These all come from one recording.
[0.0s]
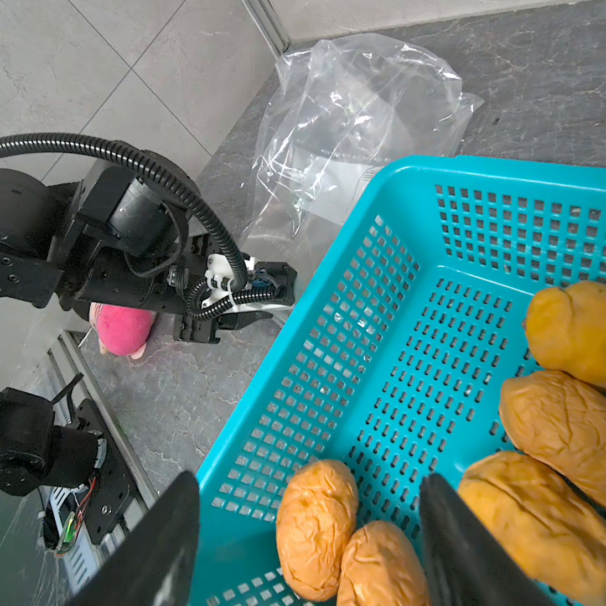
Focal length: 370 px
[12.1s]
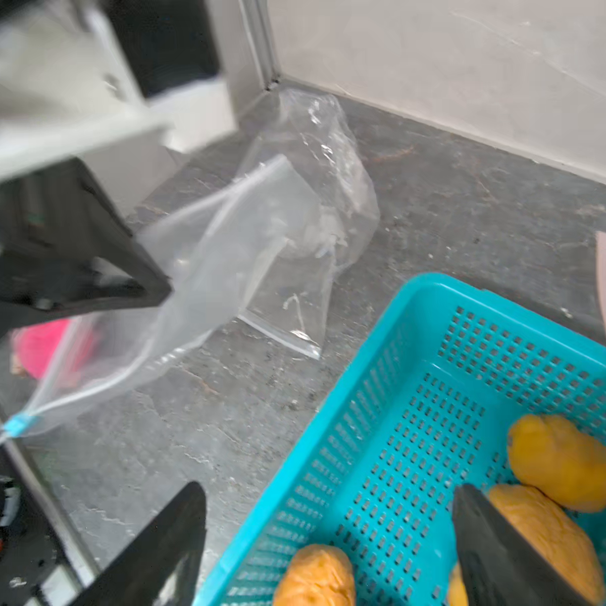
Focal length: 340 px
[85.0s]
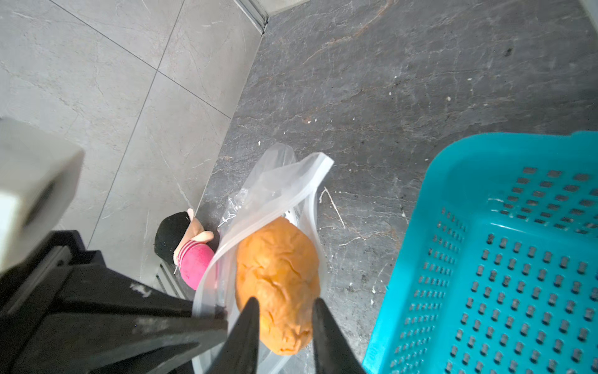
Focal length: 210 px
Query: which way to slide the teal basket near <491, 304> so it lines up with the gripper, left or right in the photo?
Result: left
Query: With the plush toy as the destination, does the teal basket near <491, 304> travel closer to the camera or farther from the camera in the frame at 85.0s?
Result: farther
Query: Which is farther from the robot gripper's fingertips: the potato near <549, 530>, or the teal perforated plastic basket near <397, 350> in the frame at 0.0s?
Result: teal perforated plastic basket
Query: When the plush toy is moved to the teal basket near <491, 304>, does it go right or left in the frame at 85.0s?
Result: right
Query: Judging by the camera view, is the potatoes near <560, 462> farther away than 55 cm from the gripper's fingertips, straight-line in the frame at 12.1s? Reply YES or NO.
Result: NO.
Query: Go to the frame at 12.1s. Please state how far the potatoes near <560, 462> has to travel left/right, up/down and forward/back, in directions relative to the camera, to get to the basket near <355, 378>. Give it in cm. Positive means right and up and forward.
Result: (-16, +6, +1)
